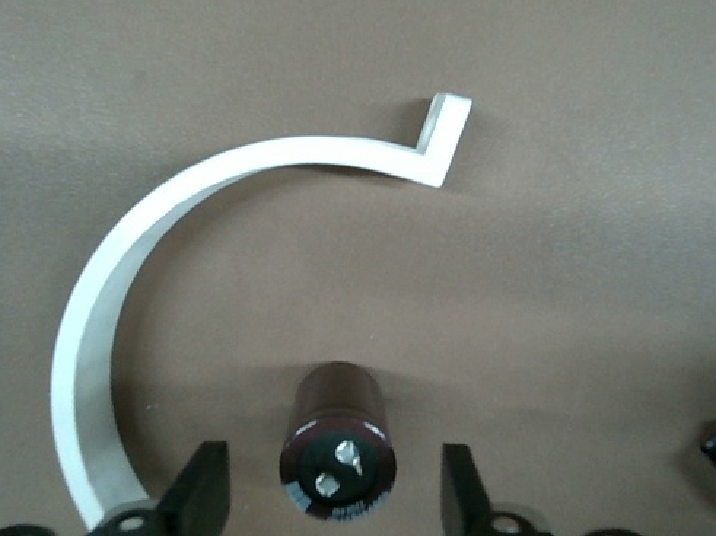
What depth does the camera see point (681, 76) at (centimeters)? 16.9 centimeters.
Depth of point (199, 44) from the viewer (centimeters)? 17.0 centimeters.
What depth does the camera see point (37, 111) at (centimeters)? 17.3 centimeters.
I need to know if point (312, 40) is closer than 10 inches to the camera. Yep.
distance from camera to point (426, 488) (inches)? 7.4 inches.
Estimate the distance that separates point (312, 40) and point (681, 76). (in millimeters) 112 millimeters.
